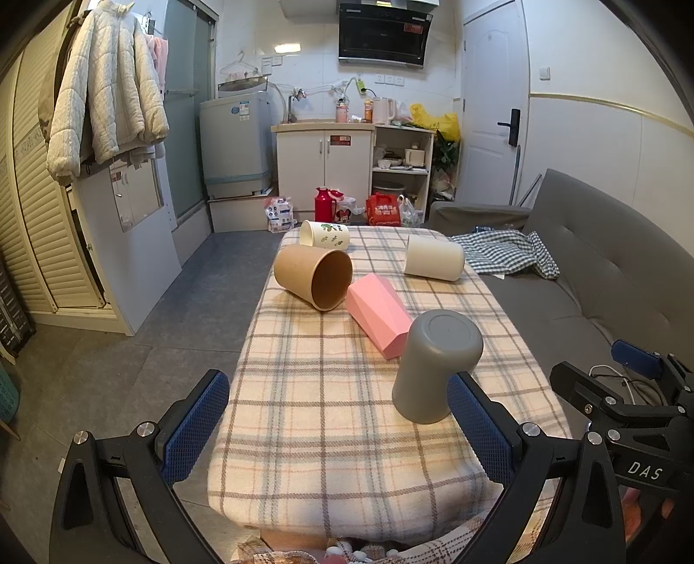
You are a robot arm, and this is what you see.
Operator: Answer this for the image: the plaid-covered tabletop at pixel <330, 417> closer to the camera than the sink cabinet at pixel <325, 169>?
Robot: Yes.
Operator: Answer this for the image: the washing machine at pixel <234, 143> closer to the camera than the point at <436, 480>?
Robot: No.
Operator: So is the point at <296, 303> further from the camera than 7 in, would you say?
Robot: Yes.
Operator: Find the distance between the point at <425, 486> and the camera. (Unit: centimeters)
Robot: About 18.0 cm.
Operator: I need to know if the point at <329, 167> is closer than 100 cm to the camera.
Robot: No.
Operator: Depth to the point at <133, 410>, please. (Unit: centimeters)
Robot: About 70.0 cm.
